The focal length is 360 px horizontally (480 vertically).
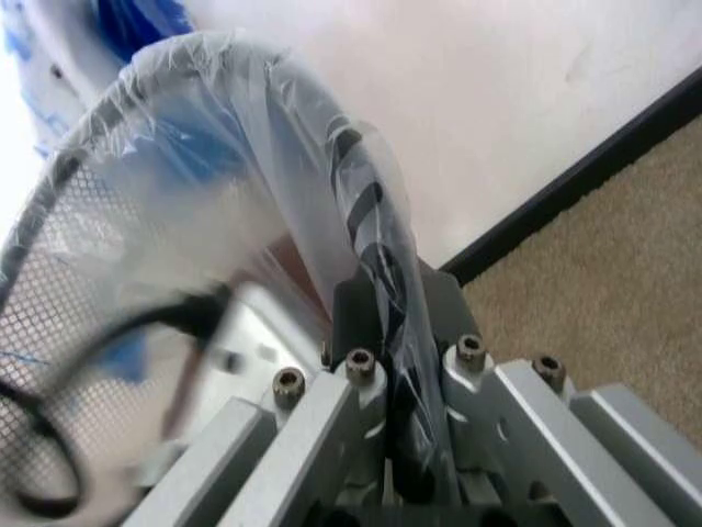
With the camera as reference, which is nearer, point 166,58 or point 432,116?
point 166,58

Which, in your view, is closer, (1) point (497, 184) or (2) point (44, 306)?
(2) point (44, 306)

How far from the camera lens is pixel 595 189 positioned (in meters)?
0.478

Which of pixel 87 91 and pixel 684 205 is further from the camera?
pixel 684 205

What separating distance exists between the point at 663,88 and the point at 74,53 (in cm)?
63.0

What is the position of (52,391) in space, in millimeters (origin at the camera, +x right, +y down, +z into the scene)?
(-145, 45, 172)

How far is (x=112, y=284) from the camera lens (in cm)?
17.9

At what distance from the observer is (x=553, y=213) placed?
1.621 ft

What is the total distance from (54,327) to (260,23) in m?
0.257

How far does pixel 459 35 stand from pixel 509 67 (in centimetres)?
6.9

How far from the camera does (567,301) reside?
45.5cm

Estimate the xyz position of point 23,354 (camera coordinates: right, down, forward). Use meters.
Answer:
(-0.154, 0.031, 0.167)

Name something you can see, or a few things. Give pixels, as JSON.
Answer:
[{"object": "bag", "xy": [252, 133]}]

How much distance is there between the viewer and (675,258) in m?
0.403

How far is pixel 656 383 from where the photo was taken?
37.4 cm

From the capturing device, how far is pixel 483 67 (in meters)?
0.381

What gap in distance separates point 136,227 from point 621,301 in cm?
49.6

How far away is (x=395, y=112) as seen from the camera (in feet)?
1.299
